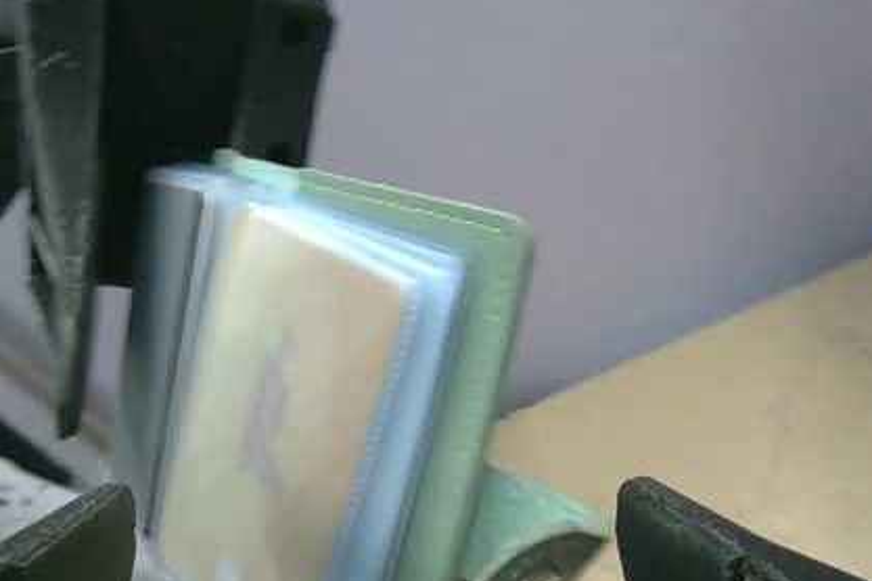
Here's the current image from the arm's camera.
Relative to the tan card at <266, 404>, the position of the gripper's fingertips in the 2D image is lower.
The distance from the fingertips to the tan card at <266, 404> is 3 cm.
